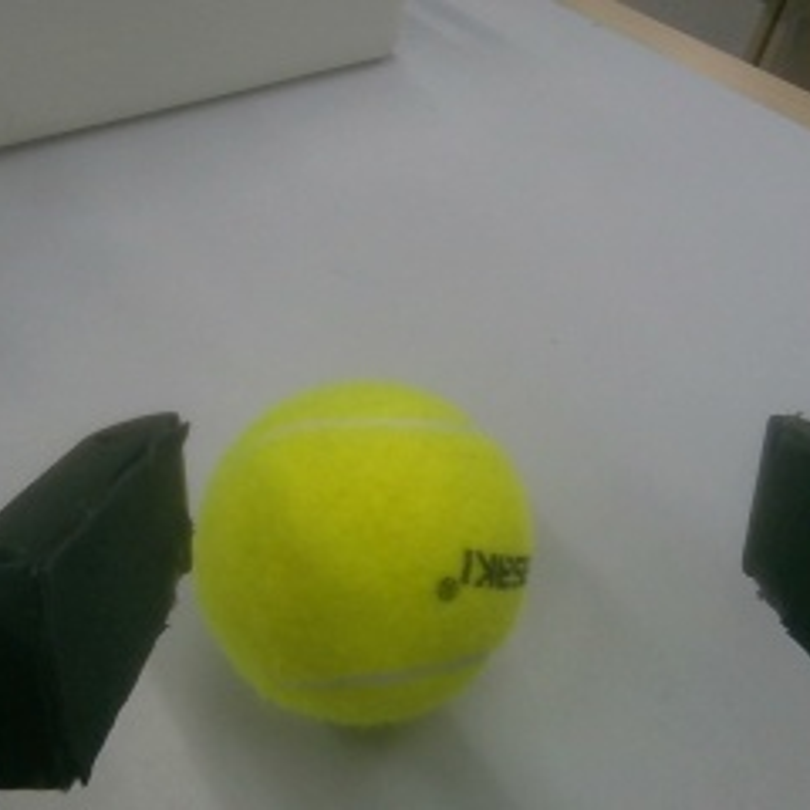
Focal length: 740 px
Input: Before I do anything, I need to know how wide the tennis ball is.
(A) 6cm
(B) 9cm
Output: A
